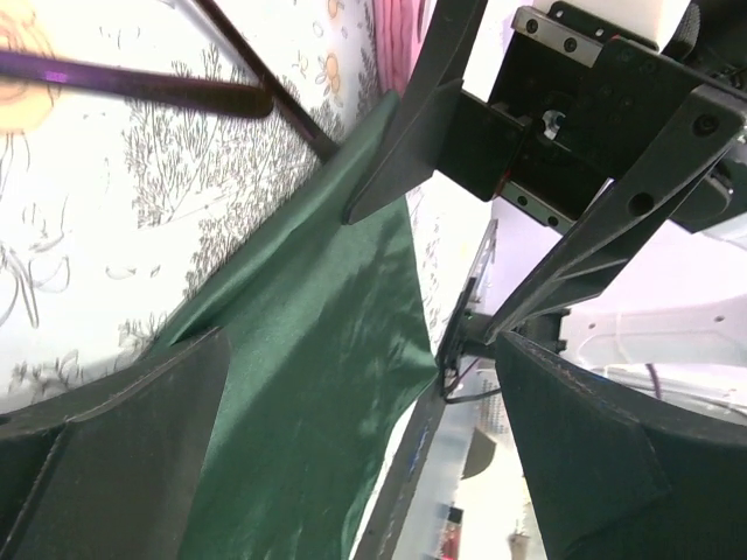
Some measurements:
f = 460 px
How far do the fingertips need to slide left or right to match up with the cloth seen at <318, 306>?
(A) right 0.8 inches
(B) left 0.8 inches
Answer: B
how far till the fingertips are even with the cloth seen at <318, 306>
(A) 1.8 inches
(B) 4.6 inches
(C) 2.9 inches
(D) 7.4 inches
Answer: A
